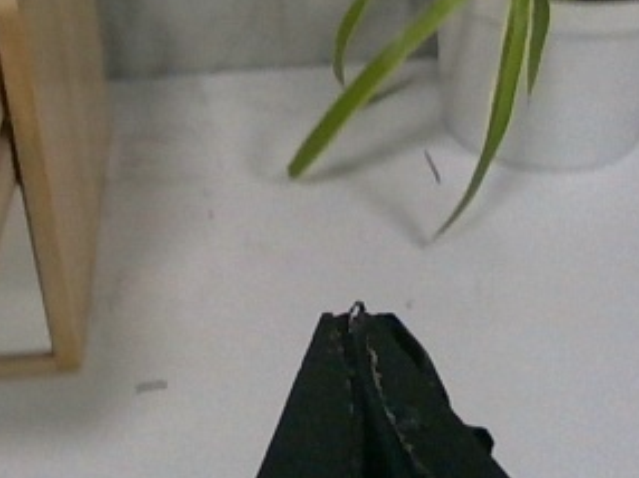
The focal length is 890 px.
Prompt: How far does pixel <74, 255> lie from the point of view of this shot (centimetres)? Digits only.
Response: 44.7

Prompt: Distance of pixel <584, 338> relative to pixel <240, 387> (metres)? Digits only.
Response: 0.188

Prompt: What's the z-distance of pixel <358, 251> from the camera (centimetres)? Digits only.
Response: 55.1

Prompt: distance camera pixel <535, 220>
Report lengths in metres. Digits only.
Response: 0.581

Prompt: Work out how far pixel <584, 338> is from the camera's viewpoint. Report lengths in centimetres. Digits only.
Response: 50.3

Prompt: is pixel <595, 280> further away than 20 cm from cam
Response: Yes

